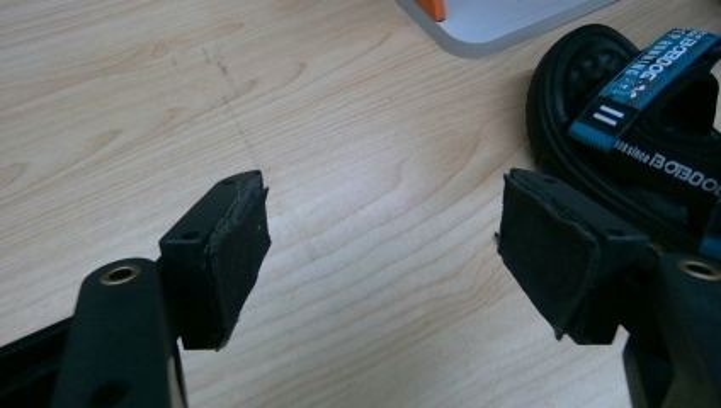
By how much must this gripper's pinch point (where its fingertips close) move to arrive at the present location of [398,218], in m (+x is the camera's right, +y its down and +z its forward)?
(0.014, 0.012, 0.077)

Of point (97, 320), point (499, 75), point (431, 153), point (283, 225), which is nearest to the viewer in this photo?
point (97, 320)

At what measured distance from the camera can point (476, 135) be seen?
0.691 ft

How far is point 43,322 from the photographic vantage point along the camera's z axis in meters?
0.160

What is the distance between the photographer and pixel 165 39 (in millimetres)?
249

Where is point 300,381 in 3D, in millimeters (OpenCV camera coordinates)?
(-25, 72, 149)

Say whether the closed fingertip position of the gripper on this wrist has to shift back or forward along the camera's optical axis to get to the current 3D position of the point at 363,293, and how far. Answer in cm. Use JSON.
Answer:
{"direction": "forward", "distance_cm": 5.9}

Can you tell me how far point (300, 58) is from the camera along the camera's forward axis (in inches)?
9.45

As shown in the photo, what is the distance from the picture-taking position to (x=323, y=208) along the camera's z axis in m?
0.187

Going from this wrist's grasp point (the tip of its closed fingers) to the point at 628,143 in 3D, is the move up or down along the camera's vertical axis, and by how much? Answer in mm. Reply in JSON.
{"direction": "up", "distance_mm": 21}

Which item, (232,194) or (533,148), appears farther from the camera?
(533,148)

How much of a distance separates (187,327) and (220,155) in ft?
0.466

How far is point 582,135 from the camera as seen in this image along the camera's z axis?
0.160 m

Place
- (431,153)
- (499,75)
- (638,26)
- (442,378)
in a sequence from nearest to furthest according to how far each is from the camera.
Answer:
1. (442,378)
2. (431,153)
3. (499,75)
4. (638,26)

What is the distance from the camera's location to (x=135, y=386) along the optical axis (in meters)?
0.049

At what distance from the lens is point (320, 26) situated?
0.841 ft

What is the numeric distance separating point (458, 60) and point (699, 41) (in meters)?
0.119

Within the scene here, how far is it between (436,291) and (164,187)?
0.148 metres

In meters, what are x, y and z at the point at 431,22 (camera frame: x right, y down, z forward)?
(0.047, -0.121, 0.246)

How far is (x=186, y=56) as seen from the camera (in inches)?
9.48

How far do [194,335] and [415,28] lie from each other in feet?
0.800

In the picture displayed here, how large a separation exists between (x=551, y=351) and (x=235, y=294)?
13.7 centimetres

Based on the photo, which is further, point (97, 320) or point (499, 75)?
point (499, 75)

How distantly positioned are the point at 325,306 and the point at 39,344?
0.110m

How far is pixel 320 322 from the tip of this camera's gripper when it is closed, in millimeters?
80

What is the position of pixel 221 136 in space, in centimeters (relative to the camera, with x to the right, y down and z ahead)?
(-7.9, -3.8, 20.9)

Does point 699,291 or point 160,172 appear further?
point 160,172
